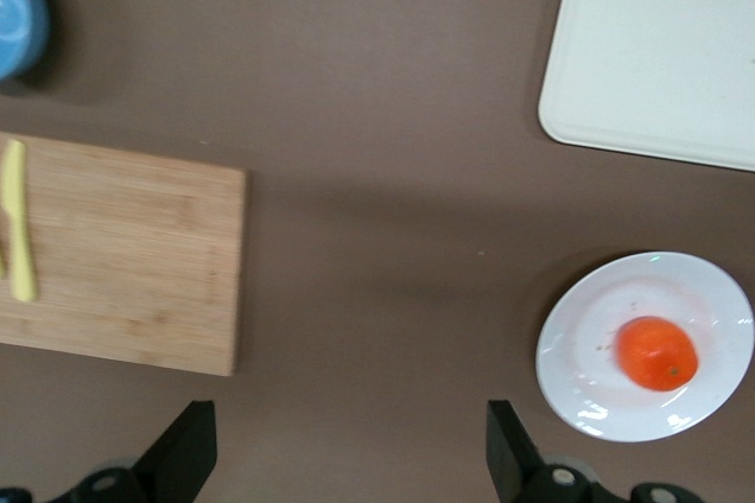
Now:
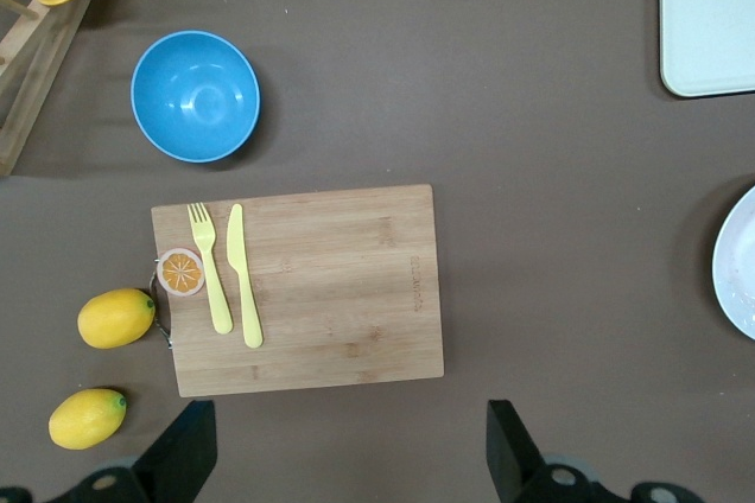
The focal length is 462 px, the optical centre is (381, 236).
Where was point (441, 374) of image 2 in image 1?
[227, 373]
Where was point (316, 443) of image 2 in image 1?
[89, 409]
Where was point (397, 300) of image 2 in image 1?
[188, 288]
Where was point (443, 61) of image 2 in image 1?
[287, 27]
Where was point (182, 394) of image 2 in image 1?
out of view
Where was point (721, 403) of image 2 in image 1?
hidden
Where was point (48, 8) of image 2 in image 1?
out of view
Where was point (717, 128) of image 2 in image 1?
[590, 186]
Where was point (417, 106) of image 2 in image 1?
[247, 75]
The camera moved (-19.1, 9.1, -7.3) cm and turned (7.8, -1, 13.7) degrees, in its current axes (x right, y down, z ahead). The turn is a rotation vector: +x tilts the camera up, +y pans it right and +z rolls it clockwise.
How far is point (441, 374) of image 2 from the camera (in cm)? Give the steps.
Match in image 1: (227, 373)
Lens distortion: small
Without the rotation = (227, 373) rotated by (-7.8, 1, -13.7) degrees = (274, 477)
Parallax in x = 274 - 441 = -167 px
Pixels from centre = 274 - 381 = -107 px
Depth = (focal length · move right - pixels from centre · move ahead) / parallax = (462 · (-19.1) - (-107) · (-7.3)) / (-167) = (-8824.2 - 781.1) / (-167) = -9605.3 / (-167) = 57.5 cm
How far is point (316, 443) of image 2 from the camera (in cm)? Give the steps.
Match in image 1: (89, 409)
Lens distortion: small
Without the rotation = (89, 409) rotated by (-7.8, 1, -13.7) degrees = (139, 552)
Parallax in x = 139 - 316 = -177 px
Pixels from centre = 139 - 381 = -242 px
Depth = (focal length · move right - pixels from centre · move ahead) / parallax = (462 · (-19.1) - (-242) · (-7.3)) / (-177) = (-8824.2 - 1766.6) / (-177) = -10590.8 / (-177) = 59.8 cm
